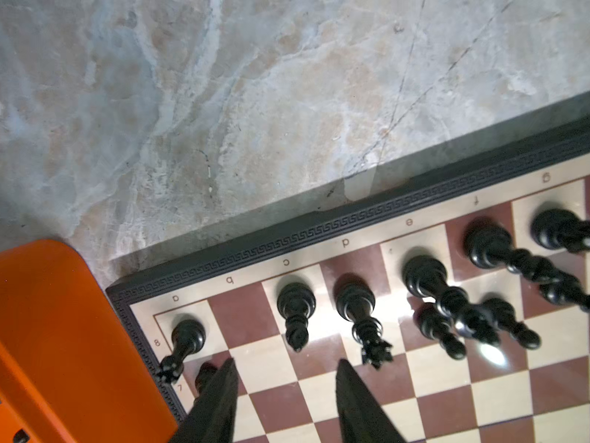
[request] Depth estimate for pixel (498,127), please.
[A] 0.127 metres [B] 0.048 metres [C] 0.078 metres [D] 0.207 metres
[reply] [A]
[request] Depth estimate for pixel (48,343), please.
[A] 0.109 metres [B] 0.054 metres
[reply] [A]
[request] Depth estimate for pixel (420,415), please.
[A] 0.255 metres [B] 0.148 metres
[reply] [B]
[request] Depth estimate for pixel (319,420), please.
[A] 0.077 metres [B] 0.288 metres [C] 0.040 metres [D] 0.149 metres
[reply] [D]
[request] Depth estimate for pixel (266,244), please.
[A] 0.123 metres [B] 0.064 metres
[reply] [A]
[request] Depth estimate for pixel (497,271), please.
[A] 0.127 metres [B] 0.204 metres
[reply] [A]
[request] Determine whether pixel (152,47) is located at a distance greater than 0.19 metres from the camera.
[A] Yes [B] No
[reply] [B]
